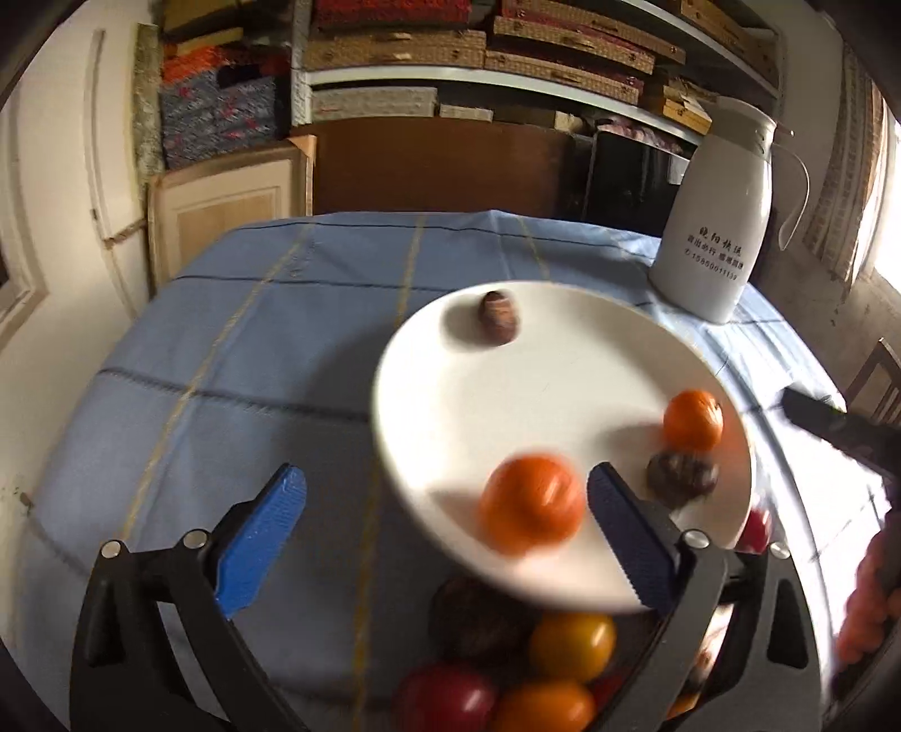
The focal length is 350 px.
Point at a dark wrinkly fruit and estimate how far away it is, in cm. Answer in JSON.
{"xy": [499, 318], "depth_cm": 24.8}
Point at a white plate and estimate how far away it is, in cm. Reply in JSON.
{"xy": [586, 379], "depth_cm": 24.4}
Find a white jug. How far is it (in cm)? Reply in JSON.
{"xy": [718, 219], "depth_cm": 28.2}
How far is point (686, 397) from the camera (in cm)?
18.3
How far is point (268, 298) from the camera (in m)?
0.304
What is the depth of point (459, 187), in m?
0.977
